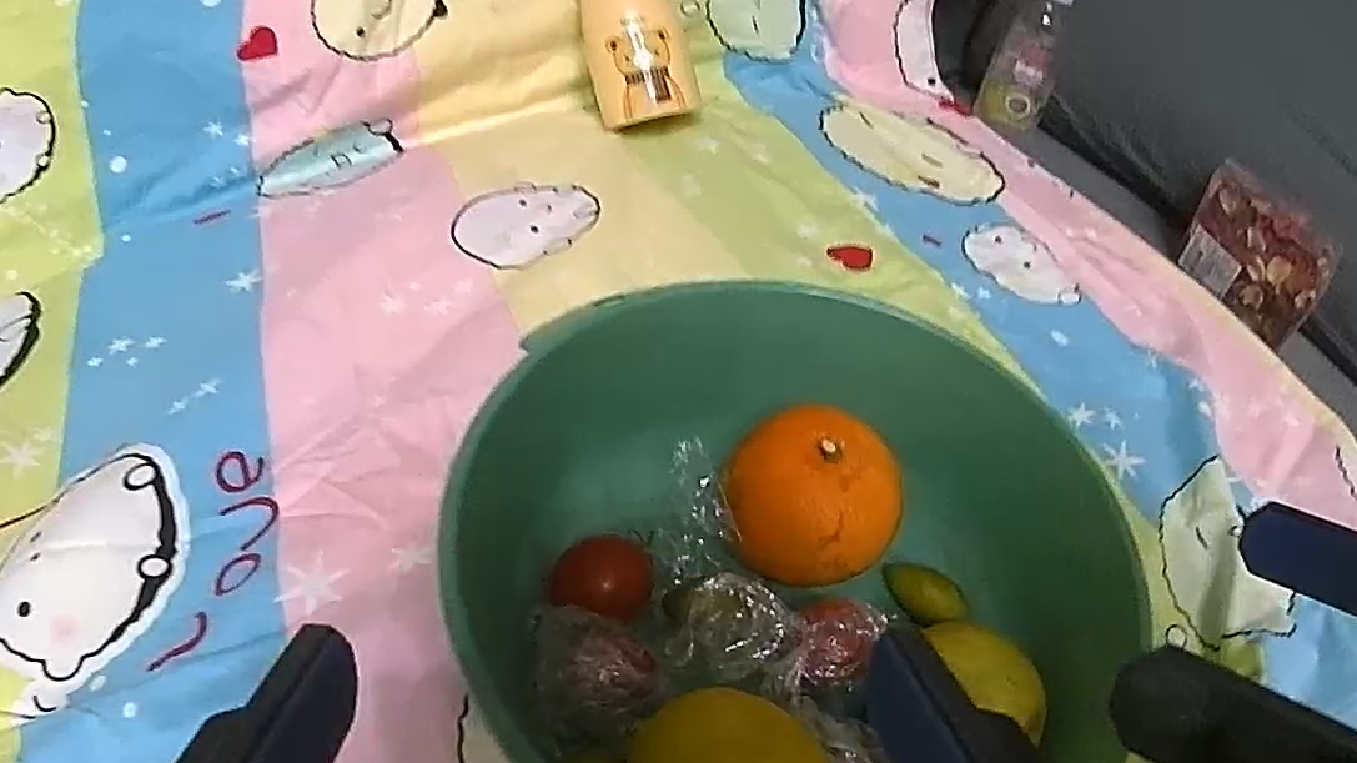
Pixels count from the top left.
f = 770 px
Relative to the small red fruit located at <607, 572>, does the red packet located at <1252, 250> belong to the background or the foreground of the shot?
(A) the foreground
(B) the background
B
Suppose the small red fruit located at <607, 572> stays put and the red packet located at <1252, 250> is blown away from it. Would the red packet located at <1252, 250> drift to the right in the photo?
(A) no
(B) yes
B
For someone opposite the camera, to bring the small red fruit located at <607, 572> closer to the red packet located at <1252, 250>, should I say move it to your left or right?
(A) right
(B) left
B
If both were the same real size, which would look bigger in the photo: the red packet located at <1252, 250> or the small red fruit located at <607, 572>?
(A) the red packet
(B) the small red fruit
B
